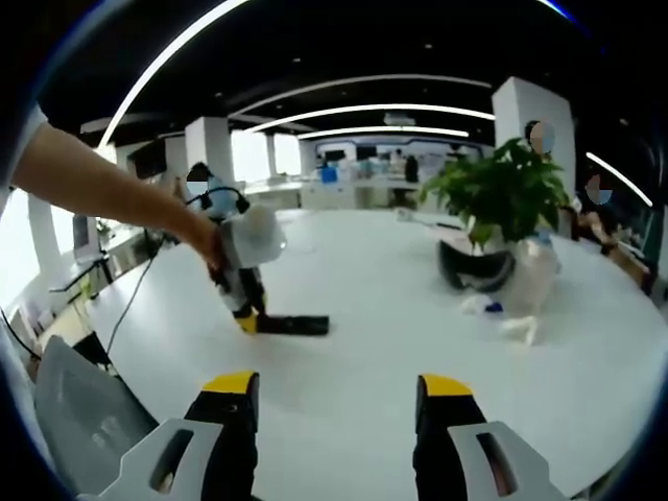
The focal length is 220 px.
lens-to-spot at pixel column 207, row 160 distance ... 10 ft
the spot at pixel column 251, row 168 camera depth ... 14 ft
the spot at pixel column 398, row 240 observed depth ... 2 ft
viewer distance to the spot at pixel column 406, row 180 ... 9 ft
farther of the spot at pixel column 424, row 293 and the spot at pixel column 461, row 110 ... the spot at pixel column 461, row 110
